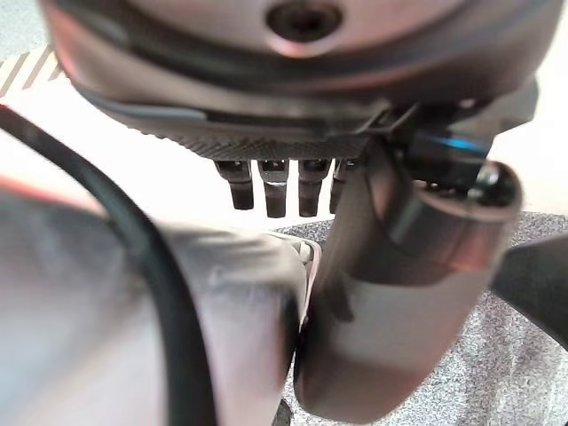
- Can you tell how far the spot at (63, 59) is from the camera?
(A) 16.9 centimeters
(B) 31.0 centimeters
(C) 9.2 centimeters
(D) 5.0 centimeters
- D
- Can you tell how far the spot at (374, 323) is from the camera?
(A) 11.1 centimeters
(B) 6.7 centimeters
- B
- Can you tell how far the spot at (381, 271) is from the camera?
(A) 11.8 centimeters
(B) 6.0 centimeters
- B
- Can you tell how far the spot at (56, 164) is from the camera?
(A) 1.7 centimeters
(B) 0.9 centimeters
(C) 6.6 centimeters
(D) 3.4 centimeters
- C
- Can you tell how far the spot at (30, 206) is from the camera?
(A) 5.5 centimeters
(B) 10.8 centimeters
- A
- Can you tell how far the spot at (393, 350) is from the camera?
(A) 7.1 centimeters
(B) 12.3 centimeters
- A
